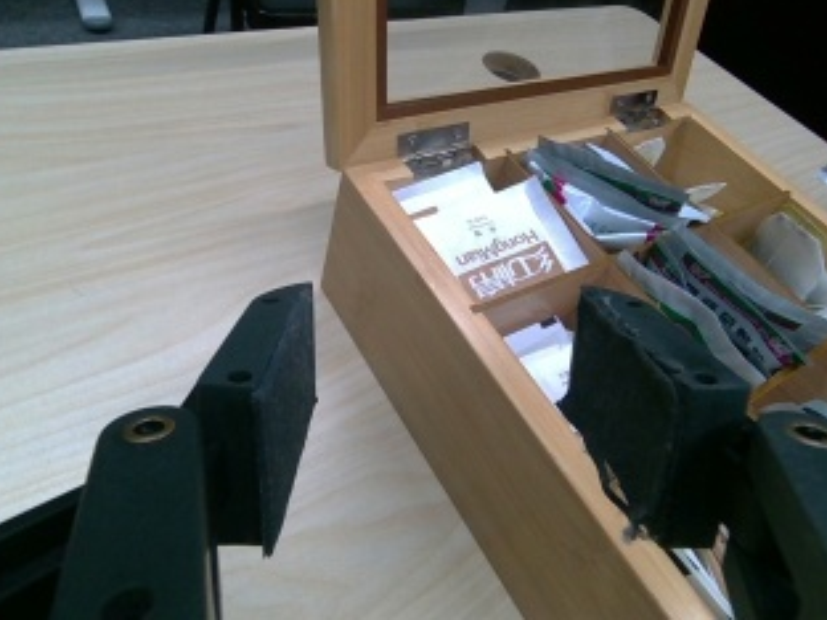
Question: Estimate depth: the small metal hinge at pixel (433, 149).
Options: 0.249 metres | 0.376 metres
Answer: 0.249 metres

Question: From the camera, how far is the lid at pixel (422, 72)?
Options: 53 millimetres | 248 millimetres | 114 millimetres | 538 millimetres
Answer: 248 millimetres

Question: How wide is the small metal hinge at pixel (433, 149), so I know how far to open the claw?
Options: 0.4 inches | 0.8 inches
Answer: 0.8 inches

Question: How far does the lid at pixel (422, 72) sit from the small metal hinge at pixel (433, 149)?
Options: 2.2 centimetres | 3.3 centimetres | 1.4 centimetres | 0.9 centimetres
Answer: 3.3 centimetres

